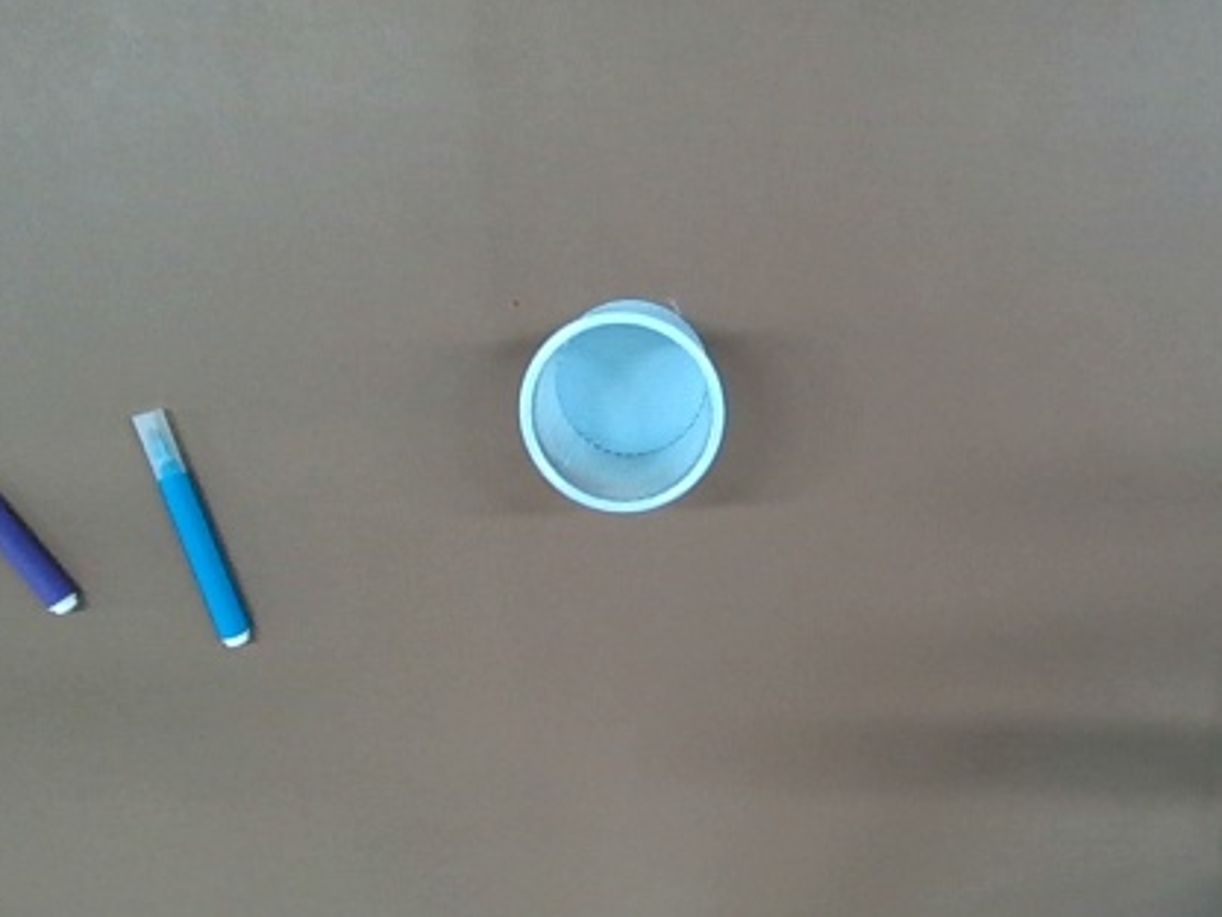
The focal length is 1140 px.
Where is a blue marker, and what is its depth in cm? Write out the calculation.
Pixel: (207, 559)
Edge pixels: (147, 413), (240, 645)
Span in the image = √((240 - 147)² + (645 - 413)²) = 250 px
Physical span ≈ 13.2 cm
Depth = focal length · physical span / span in the image = 1140 · 13.2 / 250 = 60.2 cm
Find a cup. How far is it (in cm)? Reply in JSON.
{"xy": [624, 398], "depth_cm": 59.5}
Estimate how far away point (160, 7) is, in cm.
53.5
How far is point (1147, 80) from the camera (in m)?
0.561
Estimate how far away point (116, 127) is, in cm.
54.9
